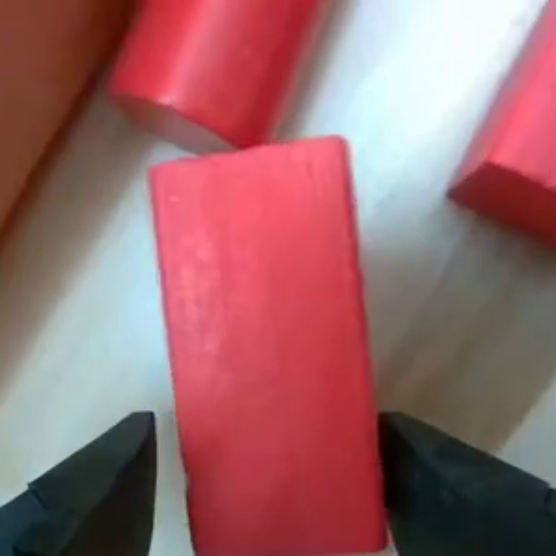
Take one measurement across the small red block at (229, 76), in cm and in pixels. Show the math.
Real size ≈ 2.9 cm
Opposite edges: (112, 76), (293, 76)
Apparent size = 293 - 112 = 181 px
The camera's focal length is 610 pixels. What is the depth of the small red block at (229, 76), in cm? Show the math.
Depth = focal length · real size / apparent size = 610 · 2.9 / 181 = 9.8 cm
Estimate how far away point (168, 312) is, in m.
0.09
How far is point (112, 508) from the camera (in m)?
0.08
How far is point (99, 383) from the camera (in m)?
0.12
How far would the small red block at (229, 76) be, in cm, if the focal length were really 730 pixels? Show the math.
Depth = focal length · real size / apparent size = 730 · 2.9 / 181 = 11.7 cm
